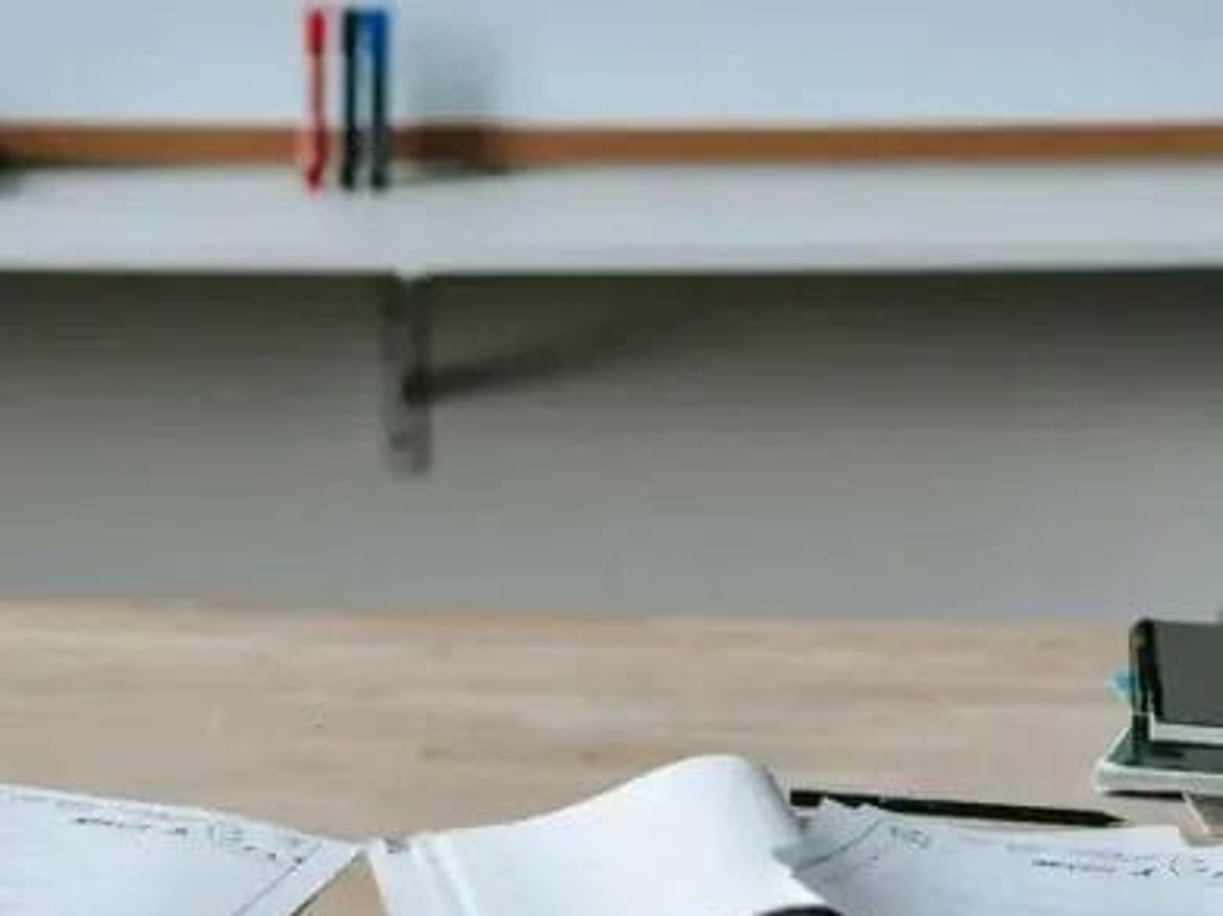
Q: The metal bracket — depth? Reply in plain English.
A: Seen from the camera, the metal bracket lies at a depth of 12 ft.
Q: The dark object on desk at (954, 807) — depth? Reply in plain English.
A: Seen from the camera, the dark object on desk at (954, 807) lies at a depth of 7 ft.
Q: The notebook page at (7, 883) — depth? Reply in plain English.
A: Seen from the camera, the notebook page at (7, 883) lies at a depth of 6 ft.
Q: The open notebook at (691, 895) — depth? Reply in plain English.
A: Seen from the camera, the open notebook at (691, 895) lies at a depth of 6 ft.
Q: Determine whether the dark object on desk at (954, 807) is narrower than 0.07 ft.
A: yes
